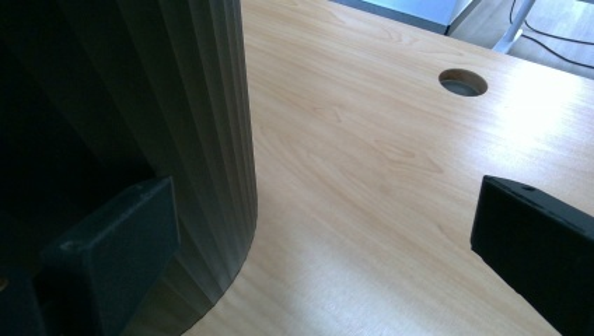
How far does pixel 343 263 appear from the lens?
8.03 inches

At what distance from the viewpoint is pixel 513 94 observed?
309 millimetres

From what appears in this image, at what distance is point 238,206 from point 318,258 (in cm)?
7.3

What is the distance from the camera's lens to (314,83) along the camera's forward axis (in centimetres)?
32.3

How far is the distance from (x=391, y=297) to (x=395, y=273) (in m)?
0.016

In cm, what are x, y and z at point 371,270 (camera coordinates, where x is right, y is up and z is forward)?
(5.1, -6.8, 20.1)

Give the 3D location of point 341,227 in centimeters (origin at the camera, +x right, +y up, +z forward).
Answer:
(3.3, -4.3, 22.0)

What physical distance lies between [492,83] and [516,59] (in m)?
0.064

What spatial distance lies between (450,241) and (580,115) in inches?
8.15

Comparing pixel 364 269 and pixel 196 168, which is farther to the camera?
pixel 364 269

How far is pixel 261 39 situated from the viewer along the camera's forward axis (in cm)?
38.1

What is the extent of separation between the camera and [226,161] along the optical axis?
5.18 inches

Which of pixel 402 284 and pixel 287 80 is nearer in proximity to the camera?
pixel 402 284

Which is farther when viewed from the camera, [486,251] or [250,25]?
[250,25]

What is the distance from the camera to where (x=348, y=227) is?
0.220 meters

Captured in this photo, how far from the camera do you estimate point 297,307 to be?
0.616 ft

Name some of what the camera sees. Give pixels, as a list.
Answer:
- dark ribbed wall (203, 105)

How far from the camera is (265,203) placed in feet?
0.766
